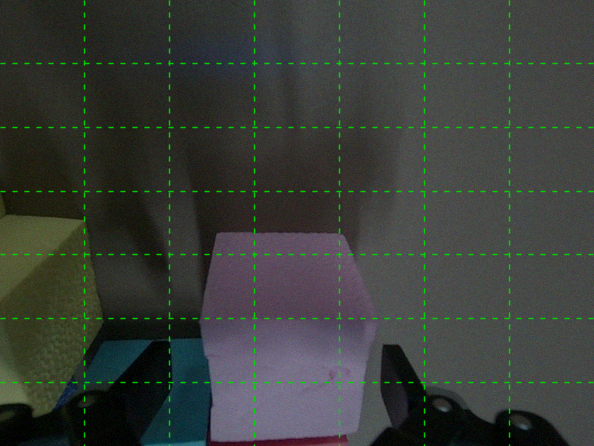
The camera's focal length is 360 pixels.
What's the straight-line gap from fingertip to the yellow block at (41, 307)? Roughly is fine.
10 cm.

